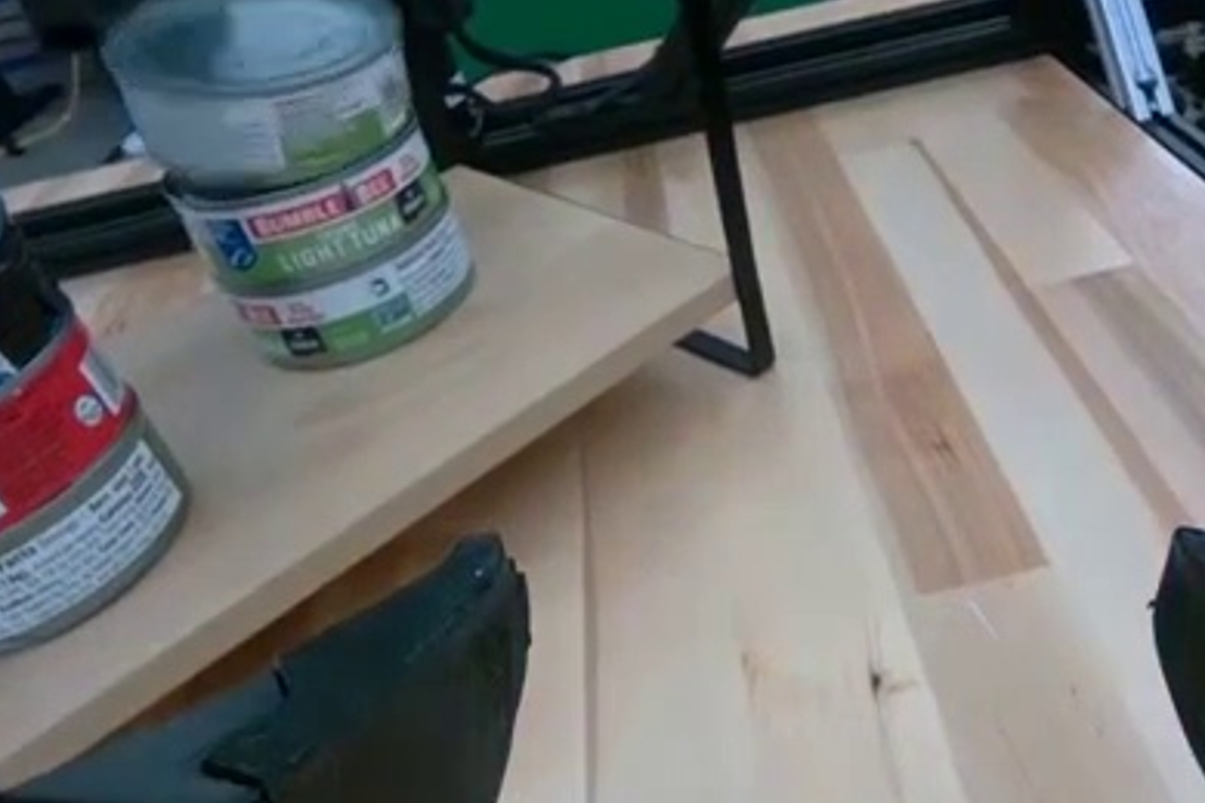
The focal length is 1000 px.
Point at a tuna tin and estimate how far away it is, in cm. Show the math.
Position in the image: (254, 63)
Endpoints: (125, 101), (403, 60)
Size in pixels = √((403 − 125)² + (101 − 60)²) = 281 px
True size ≈ 8.2 cm
Depth = focal length × true size ÷ size in pixels = 1000 × 8.2 ÷ 281 = 29.2 cm
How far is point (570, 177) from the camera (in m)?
0.55
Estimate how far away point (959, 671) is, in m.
0.25
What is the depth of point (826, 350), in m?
0.38
